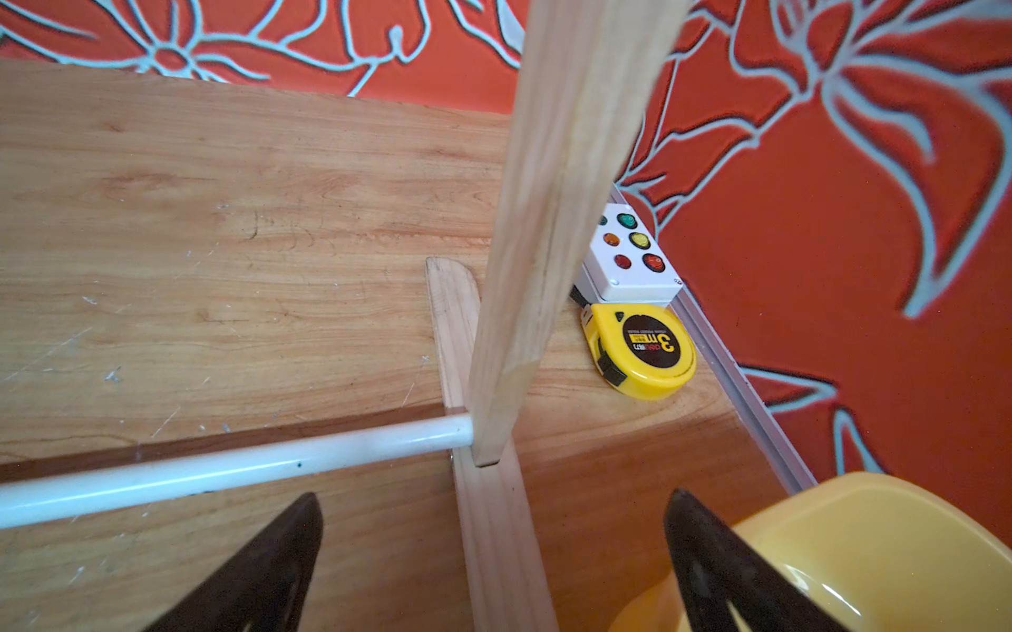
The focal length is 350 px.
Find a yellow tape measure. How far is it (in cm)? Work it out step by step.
Location: (638, 338)
Opposite edges: (639, 304), (639, 398)
Apparent size = 398 - 304 = 94 px
Actual size ≈ 5.5 cm
Depth = focal length * actual size / apparent size = 350 * 5.5 / 94 = 20.5 cm
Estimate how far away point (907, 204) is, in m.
0.207
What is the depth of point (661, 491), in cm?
18.0
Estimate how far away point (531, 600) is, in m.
0.134
